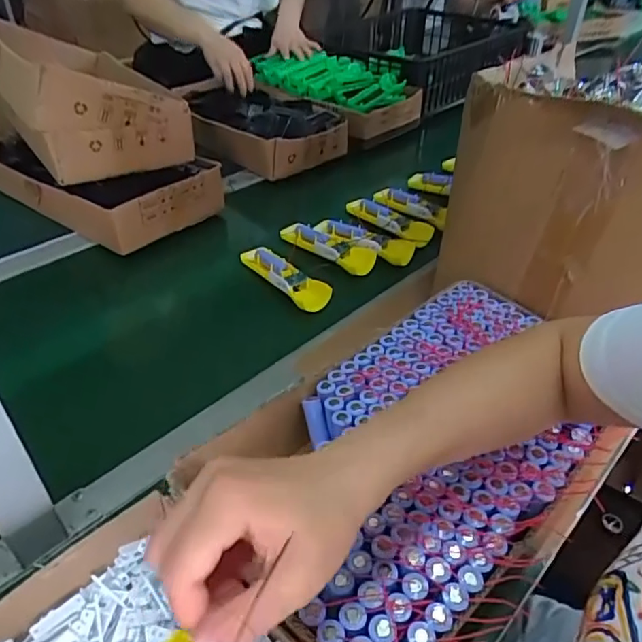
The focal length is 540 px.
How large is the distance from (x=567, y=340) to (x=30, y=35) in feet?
2.781

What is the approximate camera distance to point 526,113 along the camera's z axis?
524 mm

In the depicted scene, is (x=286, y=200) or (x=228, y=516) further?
(x=286, y=200)

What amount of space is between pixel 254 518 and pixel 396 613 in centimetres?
15.7

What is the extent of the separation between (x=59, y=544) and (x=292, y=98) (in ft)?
2.652

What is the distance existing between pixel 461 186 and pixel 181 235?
0.428m

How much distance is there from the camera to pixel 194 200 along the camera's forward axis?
820 mm

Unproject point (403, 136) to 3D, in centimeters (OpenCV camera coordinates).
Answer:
(16.2, -36.1, 105.6)

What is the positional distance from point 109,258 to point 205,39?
41.6 cm

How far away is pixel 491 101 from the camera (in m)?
0.563

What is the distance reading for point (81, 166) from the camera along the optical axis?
2.364 ft

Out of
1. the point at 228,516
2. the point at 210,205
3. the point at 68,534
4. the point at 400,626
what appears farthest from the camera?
the point at 210,205

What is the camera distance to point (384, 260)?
76.6 cm

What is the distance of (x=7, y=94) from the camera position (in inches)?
27.94

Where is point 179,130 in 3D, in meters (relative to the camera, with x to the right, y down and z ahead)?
(-0.198, -0.266, 0.755)

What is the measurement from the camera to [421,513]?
1.345 feet

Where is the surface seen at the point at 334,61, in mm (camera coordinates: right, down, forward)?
(26, -488, 1015)

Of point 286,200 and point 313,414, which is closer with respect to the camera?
point 313,414

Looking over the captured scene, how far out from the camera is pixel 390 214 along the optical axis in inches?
32.22

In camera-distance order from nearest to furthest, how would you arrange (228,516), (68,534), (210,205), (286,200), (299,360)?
(228,516) → (68,534) → (299,360) → (210,205) → (286,200)

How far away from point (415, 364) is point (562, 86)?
1.402 feet

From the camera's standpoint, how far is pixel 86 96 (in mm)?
666
